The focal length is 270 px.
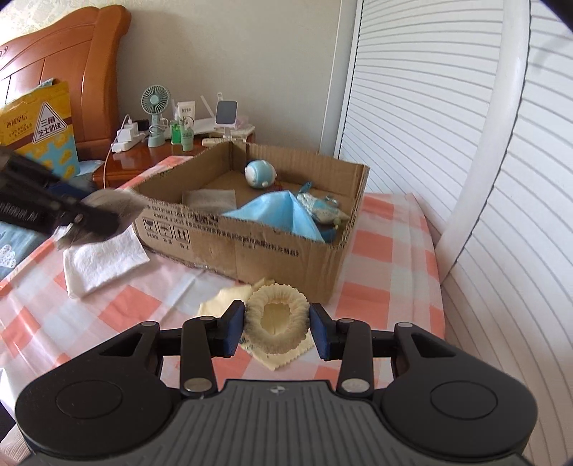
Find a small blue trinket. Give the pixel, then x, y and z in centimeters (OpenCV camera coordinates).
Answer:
(321, 208), at (5.2, -4.6, 33.2)

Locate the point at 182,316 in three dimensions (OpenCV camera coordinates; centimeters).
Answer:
(-9.4, 6.9, 24.1)

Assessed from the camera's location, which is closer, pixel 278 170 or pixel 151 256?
pixel 151 256

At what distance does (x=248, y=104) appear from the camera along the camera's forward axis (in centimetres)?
91.2

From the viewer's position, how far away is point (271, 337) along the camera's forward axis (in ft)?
0.45

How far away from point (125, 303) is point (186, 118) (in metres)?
0.62

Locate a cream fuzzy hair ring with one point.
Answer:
(277, 322)

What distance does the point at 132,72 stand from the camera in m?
0.76

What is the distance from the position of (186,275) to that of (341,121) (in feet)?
2.91

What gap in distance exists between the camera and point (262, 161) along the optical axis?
404 millimetres

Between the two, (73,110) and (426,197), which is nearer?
(426,197)

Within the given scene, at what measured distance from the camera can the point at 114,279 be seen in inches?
10.55

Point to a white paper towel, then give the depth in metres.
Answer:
(100, 257), 0.271 metres

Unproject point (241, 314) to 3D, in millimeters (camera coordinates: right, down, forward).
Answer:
(-20, 36, 135)

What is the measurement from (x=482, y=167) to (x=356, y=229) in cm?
20.5

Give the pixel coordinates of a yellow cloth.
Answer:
[228,300]

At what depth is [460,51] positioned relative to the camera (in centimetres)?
28.4

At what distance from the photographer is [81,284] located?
0.795ft

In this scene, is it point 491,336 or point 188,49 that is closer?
point 491,336

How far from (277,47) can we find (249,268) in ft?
2.97

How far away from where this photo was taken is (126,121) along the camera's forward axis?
2.460 ft
